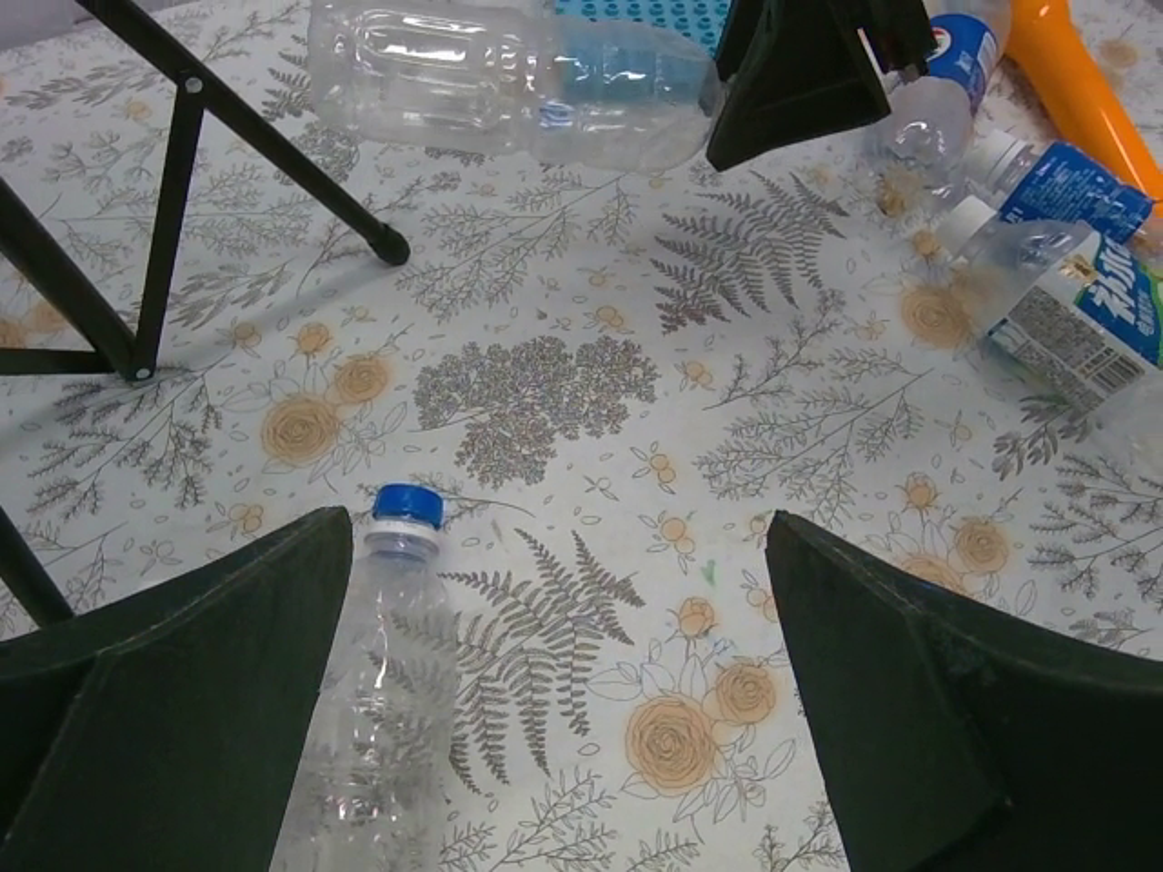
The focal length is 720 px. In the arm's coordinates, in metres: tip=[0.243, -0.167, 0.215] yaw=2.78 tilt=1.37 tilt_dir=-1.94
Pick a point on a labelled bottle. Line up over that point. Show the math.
Labelled bottle: at (1060, 295)
Going straight down, the gripper lands at: (535, 686)
Gap right in the picture ~ 0.259 m
Gap up in the picture ~ 0.183 m
Picture right, in the arm's axes = (cos(yaw), sin(yaw)) = (cos(2.78), sin(2.78)) = (-0.935, 0.354)
Picture up, in the arm's axes = (-sin(yaw), cos(yaw)) = (-0.354, -0.935)
Move = gap right * picture right + gap up * picture up = 0.259 * (-0.935, 0.354) + 0.183 * (-0.354, -0.935) = (-0.307, -0.079) m
New position = tip + move = (0.243, -0.167) + (-0.307, -0.079) = (-0.064, -0.246) m
Distance to move = sqrt((-0.307)**2 + (-0.079)**2) = 0.317 m
Lined up already (within 0.02 m)? 0.317 >= 0.02, so no
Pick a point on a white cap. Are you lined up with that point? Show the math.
White cap: at (971, 217)
Going straight down, the gripper lands at: (535, 686)
Gap right in the picture ~ 0.233 m
Gap up in the picture ~ 0.245 m
Picture right, in the arm's axes = (cos(yaw), sin(yaw)) = (cos(2.78), sin(2.78)) = (-0.935, 0.354)
Picture up, in the arm's axes = (-sin(yaw), cos(yaw)) = (-0.354, -0.935)
Move = gap right * picture right + gap up * picture up = 0.233 * (-0.935, 0.354) + 0.245 * (-0.354, -0.935) = (-0.305, -0.147) m
New position = tip + move = (0.243, -0.167) + (-0.305, -0.147) = (-0.062, -0.314) m
Distance to move = sqrt((-0.305)**2 + (-0.147)**2) = 0.339 m
Lined up (within 0.02 m)? 0.339 >= 0.02, so no
